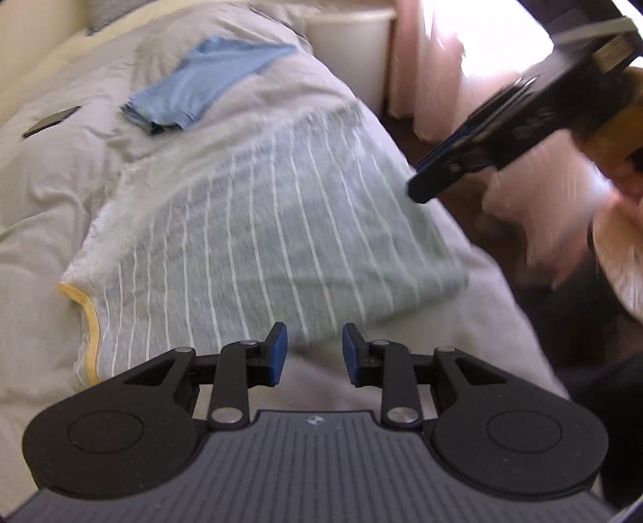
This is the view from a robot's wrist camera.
**whether the surface at column 193, row 320 is farther from the viewer than the surface at column 332, row 10**
no

**Find the real distance, not the image one, between the surface at column 431, row 360 and the surface at column 219, row 369. In inches, please.**
2.6 in

**Estimate depth: the surface at column 128, row 308. In inches, please.**
7.8 in

**How far from the camera would you say the surface at column 235, row 247 is, in inches?**
8.2 in

**For this image, determine the depth of the surface at column 219, row 369. In inches, please.**
3.2 in

**Find which of the surface at column 81, row 373 and the surface at column 431, row 360 lies farther from the camera.**
the surface at column 81, row 373

